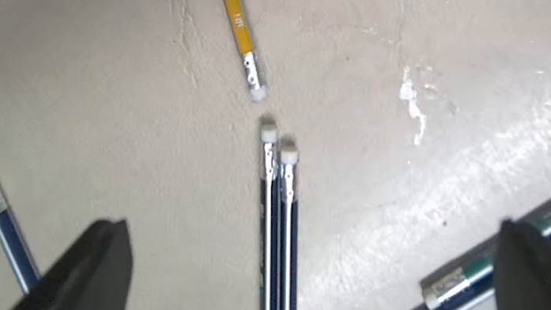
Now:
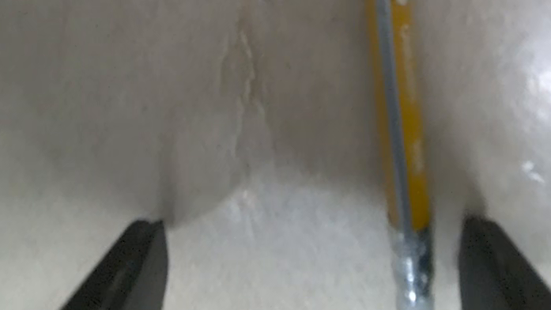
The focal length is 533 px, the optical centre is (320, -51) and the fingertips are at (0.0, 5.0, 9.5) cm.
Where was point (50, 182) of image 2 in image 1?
[100, 80]
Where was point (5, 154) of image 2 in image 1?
[77, 70]
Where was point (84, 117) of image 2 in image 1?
[114, 42]
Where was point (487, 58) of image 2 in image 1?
out of view
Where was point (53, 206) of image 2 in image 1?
[101, 93]
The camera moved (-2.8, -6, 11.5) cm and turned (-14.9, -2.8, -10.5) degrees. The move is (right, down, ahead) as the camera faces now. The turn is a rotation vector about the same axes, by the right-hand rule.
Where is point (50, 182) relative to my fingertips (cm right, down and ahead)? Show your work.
Match in image 1: (100, 80)
Lens distortion: small
Corrected for the turn = (100, 80) rotated by (14.9, 2.8, 10.5) degrees = (127, -100)
Disparity in y = -100 - 182 = -282 px
Pixels from centre = -100 - (-51) = -49 px
Depth = (focal length × move down - pixels from centre × move ahead) / disparity = (533 × (-6) - (-49) × 11.5) / (-282) = (-3198 - (-563.5)) / (-282) = -2634.5 / (-282) = 9.3 cm
Right of the camera ≈ -4.7 cm
Down from the camera ≈ 3.8 cm
Offset = (right, down, depth) - fingertips = (-4.7, 3.8, 9.3) - (0.0, 5.0, 9.5) = (-4.7, -1.2, -0.2) cm
Between the fingers? maybe
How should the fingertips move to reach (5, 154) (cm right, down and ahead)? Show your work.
Match in image 1: (77, 70)
Lens distortion: small
Corrected for the turn = (77, 70) rotated by (14.9, 2.8, 10.5) degrees = (106, -113)
Disparity in y = -113 - 154 = -267 px
Pixels from centre = -113 - (-51) = -62 px
Depth = (focal length × move down - pixels from centre × move ahead) / disparity = (533 × (-6) - (-62) × 11.5) / (-267) = (-3198 - (-713)) / (-267) = -2485 / (-267) = 9.3 cm
Right of the camera ≈ -5.5 cm
Down from the camera ≈ 3.4 cm
Offset = (right, down, depth) - fingertips = (-5.5, 3.4, 9.3) - (0.0, 5.0, 9.5) = (-5.5, -1.6, -0.2) cm
Between the fingers? no
